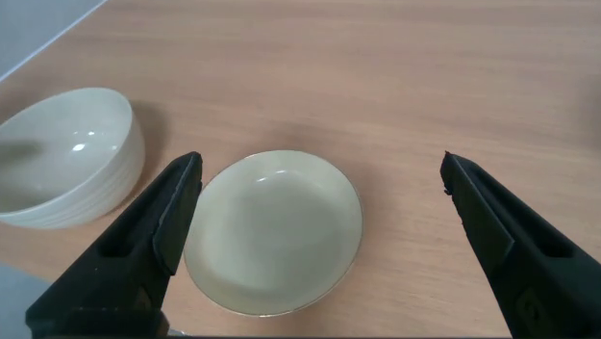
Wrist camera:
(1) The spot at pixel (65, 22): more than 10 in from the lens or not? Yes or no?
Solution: yes
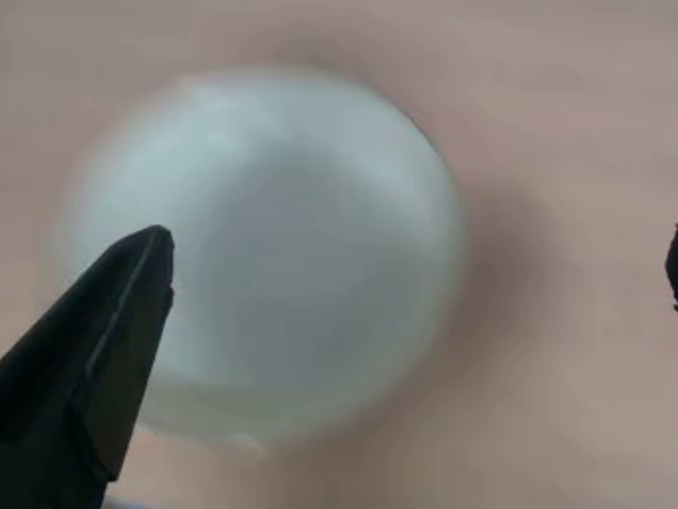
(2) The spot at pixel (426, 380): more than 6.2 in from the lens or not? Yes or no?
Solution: yes
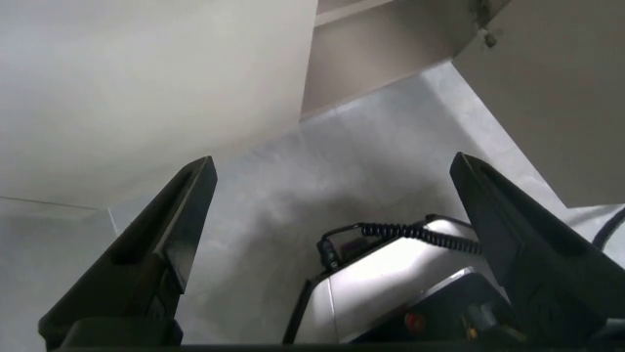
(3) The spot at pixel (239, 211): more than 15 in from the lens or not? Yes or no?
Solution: yes
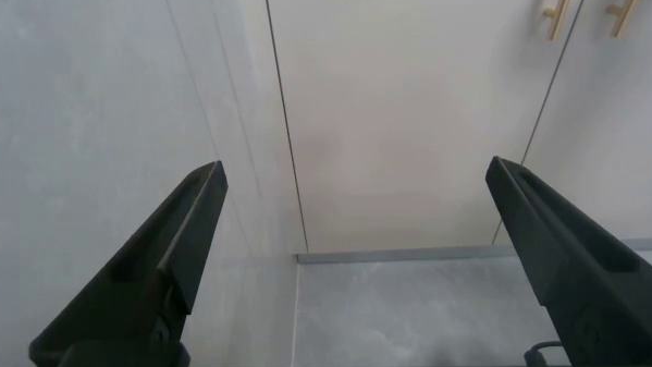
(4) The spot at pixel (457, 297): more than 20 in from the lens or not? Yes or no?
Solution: yes
